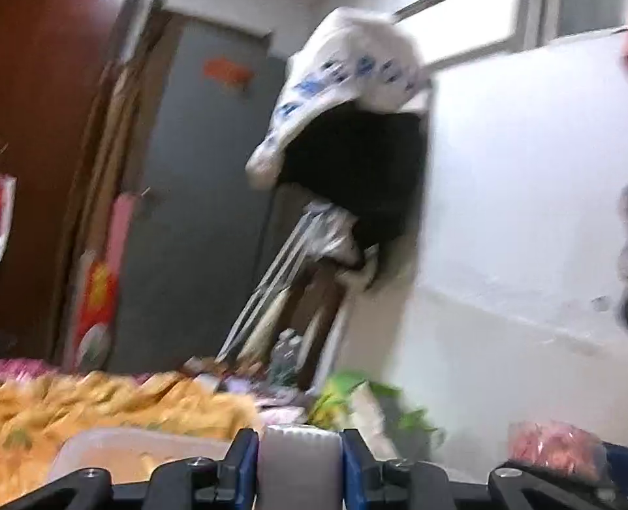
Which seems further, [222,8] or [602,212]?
[222,8]

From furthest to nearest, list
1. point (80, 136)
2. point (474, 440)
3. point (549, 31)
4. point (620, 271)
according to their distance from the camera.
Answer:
point (80, 136), point (549, 31), point (474, 440), point (620, 271)

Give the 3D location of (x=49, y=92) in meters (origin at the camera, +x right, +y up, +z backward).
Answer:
(-1.197, 0.796, -1.927)

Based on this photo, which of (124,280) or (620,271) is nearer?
(620,271)

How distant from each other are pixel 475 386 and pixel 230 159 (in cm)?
195.5

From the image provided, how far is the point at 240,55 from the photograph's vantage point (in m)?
2.529

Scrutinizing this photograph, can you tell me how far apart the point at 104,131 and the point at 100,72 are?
0.413 m

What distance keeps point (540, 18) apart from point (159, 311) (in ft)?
7.330

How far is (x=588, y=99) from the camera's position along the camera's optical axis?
88.5 centimetres

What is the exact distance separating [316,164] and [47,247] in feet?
4.696

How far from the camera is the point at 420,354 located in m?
1.234

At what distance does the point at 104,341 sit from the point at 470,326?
1.943 m

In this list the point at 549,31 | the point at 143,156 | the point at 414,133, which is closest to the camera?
the point at 549,31

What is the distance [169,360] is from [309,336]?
121.5 cm

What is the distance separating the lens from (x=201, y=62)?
2459 mm

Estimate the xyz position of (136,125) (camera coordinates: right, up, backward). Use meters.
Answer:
(-0.961, 0.736, -2.496)

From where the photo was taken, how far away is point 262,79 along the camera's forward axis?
2595mm

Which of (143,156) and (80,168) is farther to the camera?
(143,156)

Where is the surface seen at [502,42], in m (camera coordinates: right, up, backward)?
(0.512, 0.596, -1.175)

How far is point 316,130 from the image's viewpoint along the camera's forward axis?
1282mm

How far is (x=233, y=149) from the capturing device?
259.9 centimetres

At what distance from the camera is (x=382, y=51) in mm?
1363

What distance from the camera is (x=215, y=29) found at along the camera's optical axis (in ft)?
8.196
